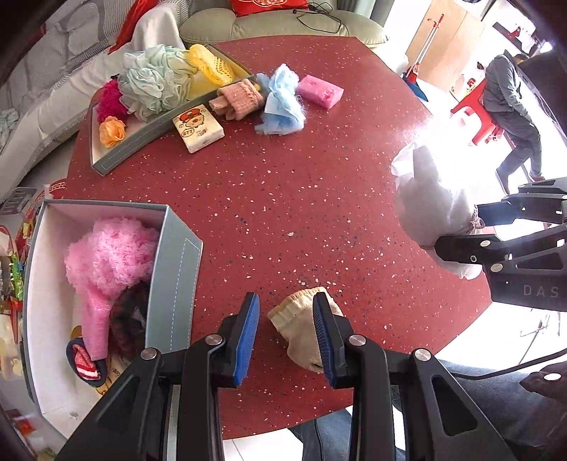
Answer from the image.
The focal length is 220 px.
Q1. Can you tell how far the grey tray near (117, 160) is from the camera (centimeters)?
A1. 24.3 cm

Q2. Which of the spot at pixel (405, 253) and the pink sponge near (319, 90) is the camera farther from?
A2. the pink sponge near (319, 90)

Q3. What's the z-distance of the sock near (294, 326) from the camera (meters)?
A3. 0.187 m

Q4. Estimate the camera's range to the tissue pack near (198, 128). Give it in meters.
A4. 0.251 m

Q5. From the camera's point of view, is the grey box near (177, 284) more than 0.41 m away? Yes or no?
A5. no

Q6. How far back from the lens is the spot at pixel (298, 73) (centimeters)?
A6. 33.1 cm

